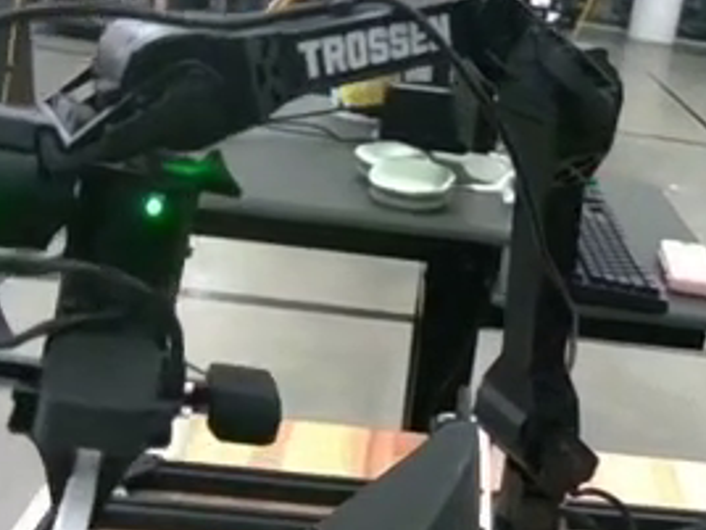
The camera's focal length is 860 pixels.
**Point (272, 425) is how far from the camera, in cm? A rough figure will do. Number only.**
48

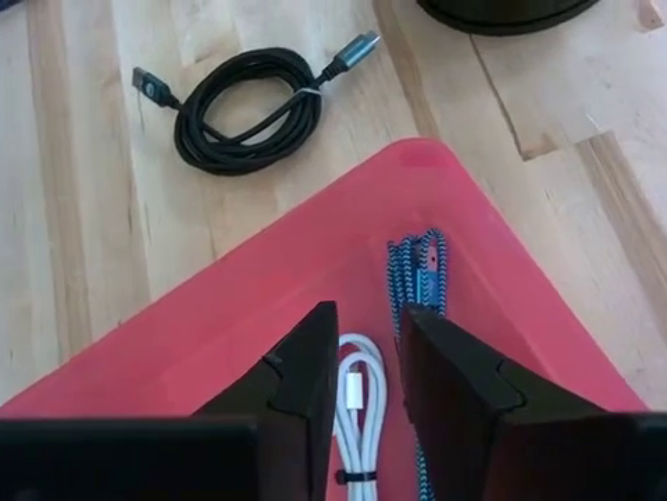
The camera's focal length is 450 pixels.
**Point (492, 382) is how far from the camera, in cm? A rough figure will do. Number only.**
7

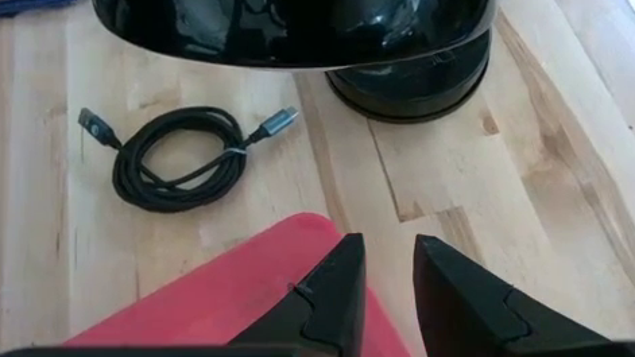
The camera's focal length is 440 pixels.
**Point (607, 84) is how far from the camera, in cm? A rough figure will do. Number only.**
30

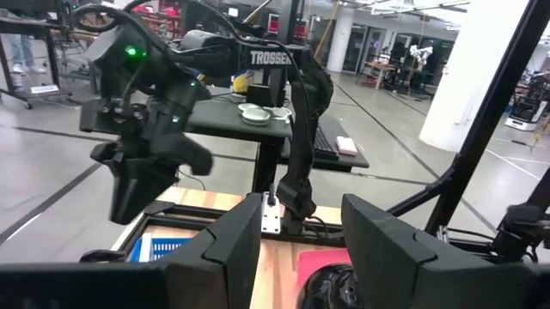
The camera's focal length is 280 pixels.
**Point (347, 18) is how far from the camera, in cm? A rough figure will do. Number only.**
527

